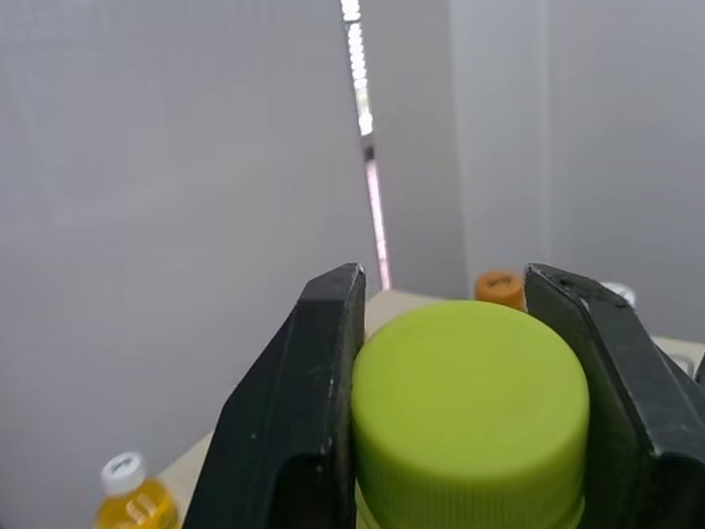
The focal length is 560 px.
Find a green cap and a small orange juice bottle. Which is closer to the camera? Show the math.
Green cap: at (472, 396), depth: about 6.8 cm
Small orange juice bottle: at (137, 522), depth: about 42.7 cm
Compare the depths: 6.8 < 42.7
Answer: green cap
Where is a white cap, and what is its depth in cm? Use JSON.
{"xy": [124, 472], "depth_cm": 43.1}
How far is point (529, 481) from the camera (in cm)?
6.1
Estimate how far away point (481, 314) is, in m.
0.081
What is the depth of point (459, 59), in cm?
95.2
